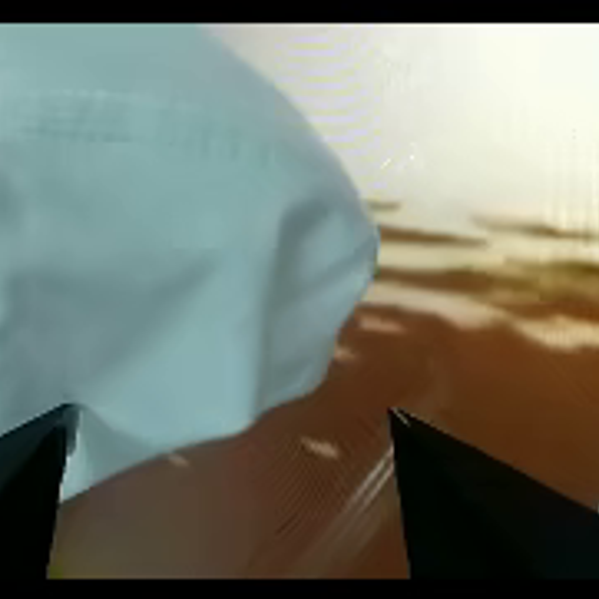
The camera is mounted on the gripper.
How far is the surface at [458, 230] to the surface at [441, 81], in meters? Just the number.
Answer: 0.030
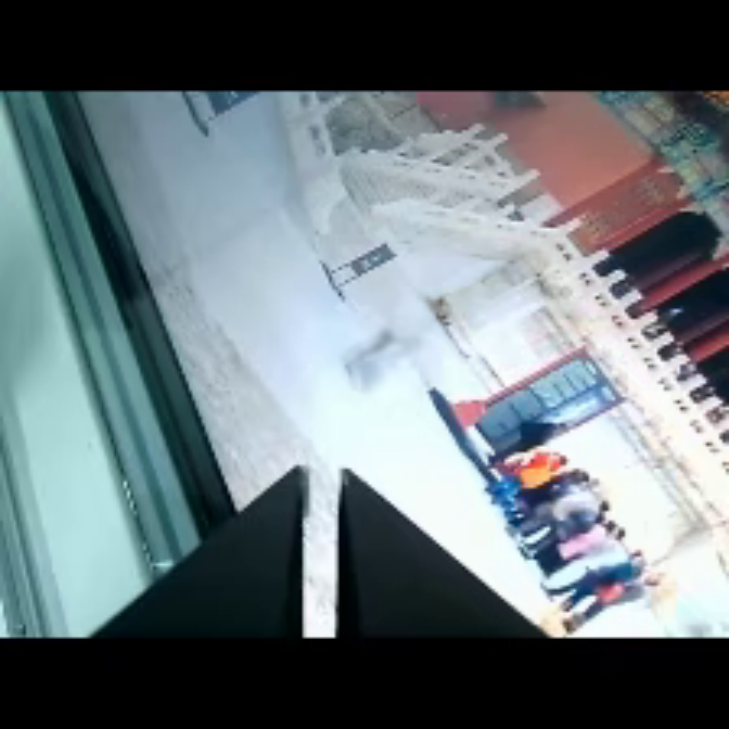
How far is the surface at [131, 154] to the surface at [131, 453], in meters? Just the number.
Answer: 0.316
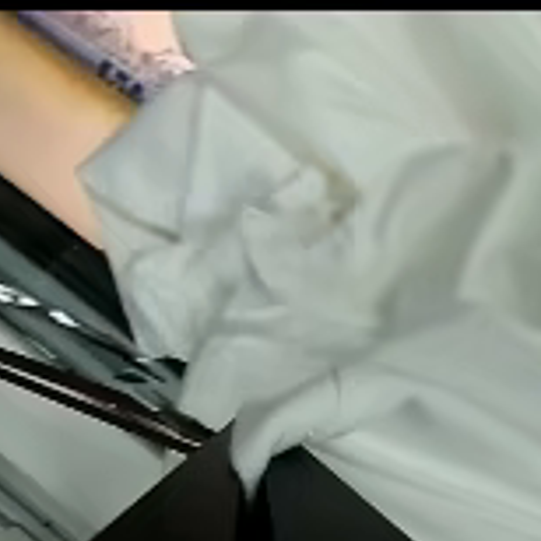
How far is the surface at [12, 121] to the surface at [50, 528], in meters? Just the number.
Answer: 0.251
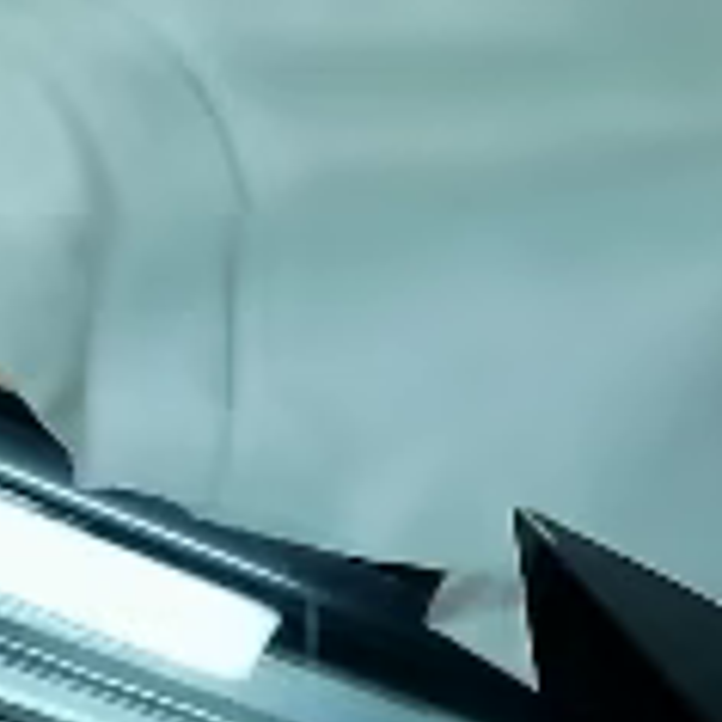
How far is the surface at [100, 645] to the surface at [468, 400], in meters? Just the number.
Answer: 0.088
